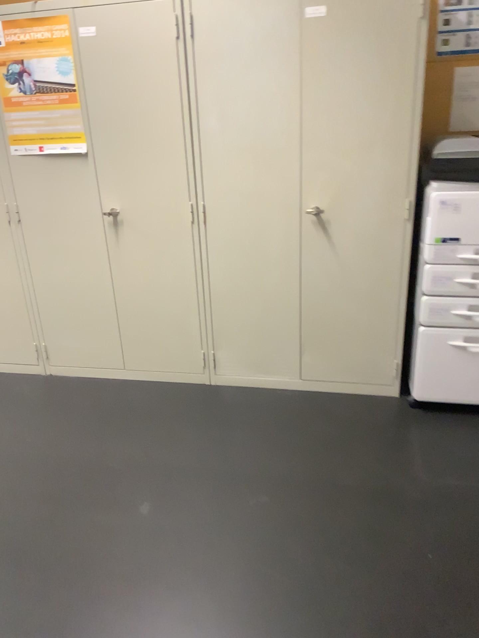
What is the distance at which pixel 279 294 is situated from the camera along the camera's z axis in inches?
105

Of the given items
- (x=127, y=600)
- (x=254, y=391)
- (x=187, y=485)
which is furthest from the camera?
(x=254, y=391)

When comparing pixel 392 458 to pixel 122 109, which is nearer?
pixel 392 458

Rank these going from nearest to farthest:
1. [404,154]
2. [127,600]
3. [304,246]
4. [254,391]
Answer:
[127,600] < [404,154] < [304,246] < [254,391]

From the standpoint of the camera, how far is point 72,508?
2023mm

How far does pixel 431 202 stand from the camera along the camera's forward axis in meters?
2.27

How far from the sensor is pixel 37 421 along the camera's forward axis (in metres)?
2.62

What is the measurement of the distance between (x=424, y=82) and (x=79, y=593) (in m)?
2.65

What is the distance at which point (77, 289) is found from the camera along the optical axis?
2.88 meters

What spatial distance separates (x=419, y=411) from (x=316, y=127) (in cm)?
142

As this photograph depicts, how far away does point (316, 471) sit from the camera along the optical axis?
217 centimetres

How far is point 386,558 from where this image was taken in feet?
5.70

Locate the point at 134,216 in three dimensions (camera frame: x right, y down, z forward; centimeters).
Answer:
(-52, -48, 267)

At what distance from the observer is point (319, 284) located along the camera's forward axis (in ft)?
8.52

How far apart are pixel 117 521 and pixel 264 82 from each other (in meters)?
1.90

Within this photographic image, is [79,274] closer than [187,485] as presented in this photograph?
No

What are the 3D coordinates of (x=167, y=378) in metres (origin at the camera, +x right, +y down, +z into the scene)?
(-0.40, 0.38, 2.97)

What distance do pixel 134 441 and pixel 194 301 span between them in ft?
2.54

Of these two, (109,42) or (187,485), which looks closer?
(187,485)

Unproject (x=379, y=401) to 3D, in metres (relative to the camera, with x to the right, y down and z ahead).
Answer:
(0.71, 0.45, 2.68)

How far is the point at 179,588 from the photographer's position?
1664 millimetres

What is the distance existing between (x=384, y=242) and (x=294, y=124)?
67 cm

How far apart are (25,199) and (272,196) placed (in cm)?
130
